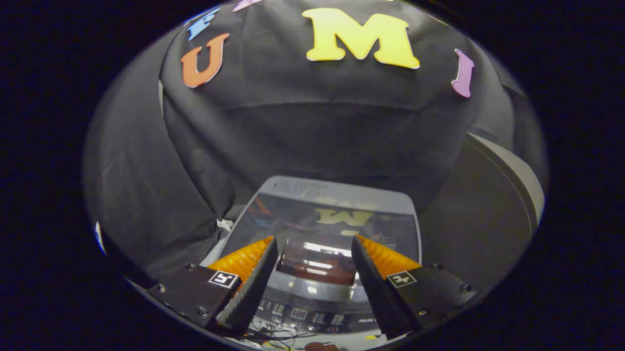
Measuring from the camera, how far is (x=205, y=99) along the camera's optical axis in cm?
28.6

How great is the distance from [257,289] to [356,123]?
0.341 meters

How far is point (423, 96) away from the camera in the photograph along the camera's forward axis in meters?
0.225

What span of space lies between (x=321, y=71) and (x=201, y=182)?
58.1 centimetres

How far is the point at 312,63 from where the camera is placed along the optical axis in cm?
23.1

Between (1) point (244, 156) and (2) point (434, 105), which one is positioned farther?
(1) point (244, 156)

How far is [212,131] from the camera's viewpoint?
0.352 meters

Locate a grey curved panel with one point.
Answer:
(525, 180)

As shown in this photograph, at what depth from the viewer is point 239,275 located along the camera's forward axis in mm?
72

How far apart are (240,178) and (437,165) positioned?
57.1 centimetres

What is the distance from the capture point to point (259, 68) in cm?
24.5

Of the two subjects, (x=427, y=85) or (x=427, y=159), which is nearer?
(x=427, y=85)

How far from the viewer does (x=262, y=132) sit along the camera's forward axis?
35.1 cm

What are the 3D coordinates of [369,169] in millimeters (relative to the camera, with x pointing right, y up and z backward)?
(129, 23, -369)

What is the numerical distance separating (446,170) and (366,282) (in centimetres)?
40.0

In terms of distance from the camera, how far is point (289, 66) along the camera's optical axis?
23.9 cm

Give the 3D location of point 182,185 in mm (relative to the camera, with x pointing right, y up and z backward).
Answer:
(-521, -36, -440)
